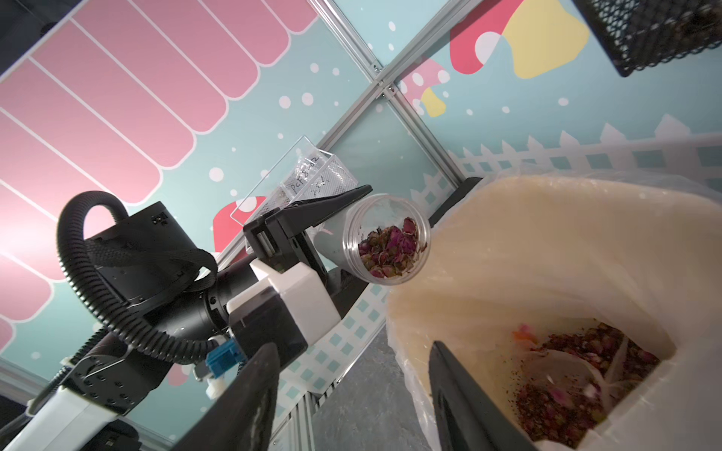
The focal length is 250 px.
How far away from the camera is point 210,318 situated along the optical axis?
7.84 inches

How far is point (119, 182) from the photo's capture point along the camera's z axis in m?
0.55

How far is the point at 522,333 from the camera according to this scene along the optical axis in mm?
336

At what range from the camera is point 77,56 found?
0.50 m

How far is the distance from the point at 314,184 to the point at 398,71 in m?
0.31

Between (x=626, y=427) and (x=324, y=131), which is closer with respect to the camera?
(x=626, y=427)

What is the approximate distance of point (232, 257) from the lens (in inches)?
24.40

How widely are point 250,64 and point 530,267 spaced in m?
0.66

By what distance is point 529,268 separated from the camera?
0.928 feet

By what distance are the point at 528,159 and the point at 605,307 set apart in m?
0.35

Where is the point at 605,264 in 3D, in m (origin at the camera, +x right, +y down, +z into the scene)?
(0.256, 0.044, 0.257)

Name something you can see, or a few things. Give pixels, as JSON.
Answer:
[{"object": "clear jar", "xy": [375, 211]}]

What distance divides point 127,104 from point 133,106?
11 mm

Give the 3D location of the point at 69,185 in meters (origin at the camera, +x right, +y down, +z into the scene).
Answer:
(-0.596, -0.065, 0.525)

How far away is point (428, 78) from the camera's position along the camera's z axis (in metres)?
0.56

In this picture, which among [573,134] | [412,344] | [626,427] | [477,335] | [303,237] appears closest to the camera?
[626,427]

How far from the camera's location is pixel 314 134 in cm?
64.5

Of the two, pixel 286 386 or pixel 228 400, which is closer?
pixel 228 400
